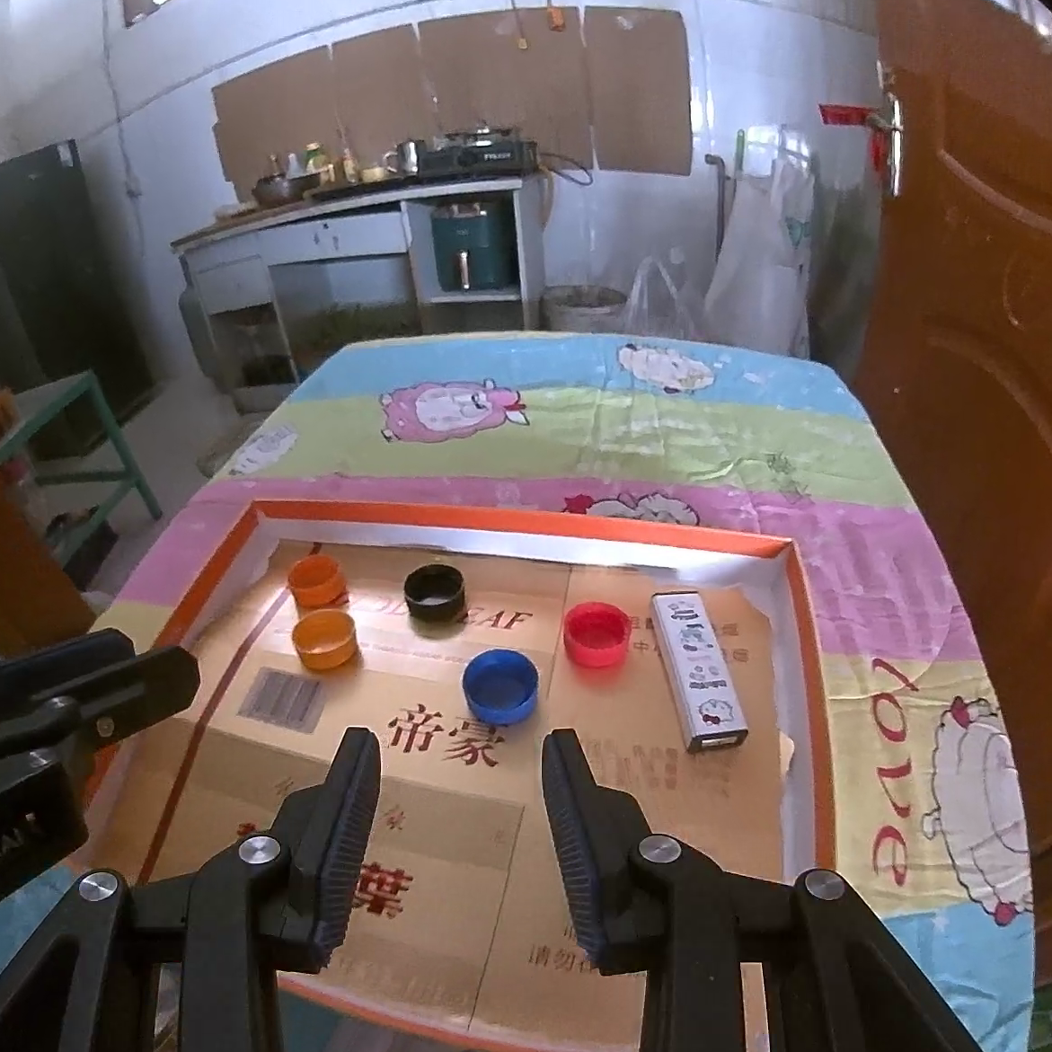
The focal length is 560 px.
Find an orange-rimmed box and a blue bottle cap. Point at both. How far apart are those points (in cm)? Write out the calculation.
Orange-rimmed box: at (463, 951), depth ≈ 16.5 cm
Blue bottle cap: at (502, 680), depth ≈ 22.8 cm
Offset in the image plane ≈ 9.0 cm
Depth offset = 22.8 - 16.5 = 6.3 cm
Total distance = √(offset in the image plane² + depth offset²) = √(9.0² + 6.3²) = 11.0 cm
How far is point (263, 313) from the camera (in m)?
1.68
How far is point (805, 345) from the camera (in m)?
1.07
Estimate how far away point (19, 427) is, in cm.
103.1
